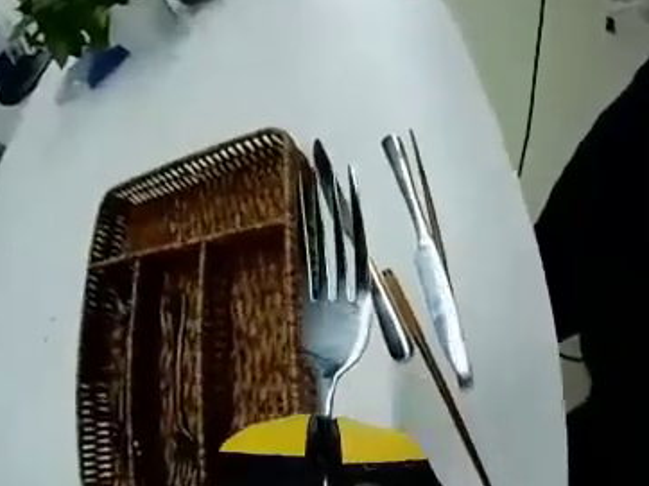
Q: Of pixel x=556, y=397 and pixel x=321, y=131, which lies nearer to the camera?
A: pixel x=556, y=397
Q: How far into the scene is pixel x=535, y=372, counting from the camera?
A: 23.2 cm
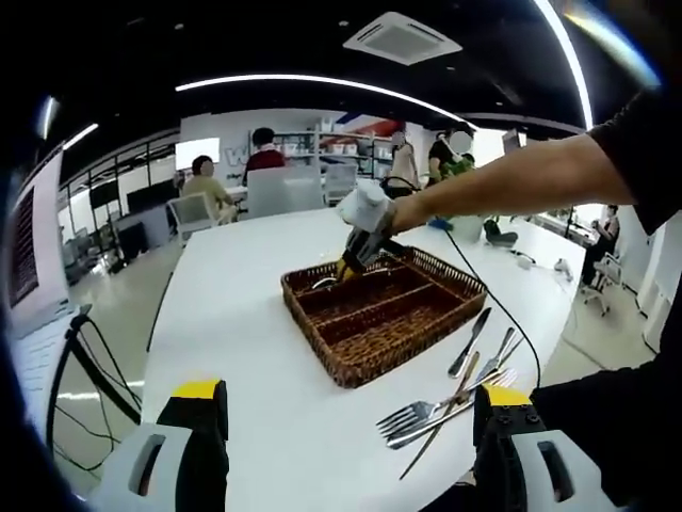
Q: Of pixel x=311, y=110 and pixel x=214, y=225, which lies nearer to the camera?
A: pixel x=214, y=225
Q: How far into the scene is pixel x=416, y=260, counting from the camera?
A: 56.7 cm
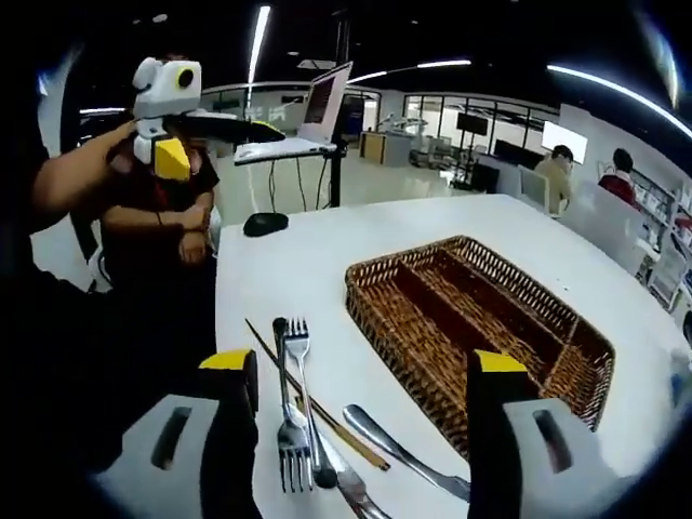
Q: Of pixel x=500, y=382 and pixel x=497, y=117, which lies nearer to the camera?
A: pixel x=500, y=382
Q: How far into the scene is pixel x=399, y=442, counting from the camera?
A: 14.7 cm
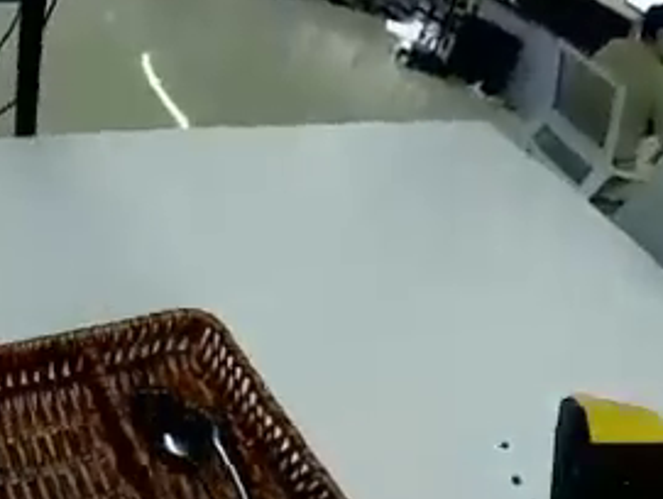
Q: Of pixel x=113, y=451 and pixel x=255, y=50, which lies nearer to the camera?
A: pixel x=113, y=451
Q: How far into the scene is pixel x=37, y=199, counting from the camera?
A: 40.3 cm
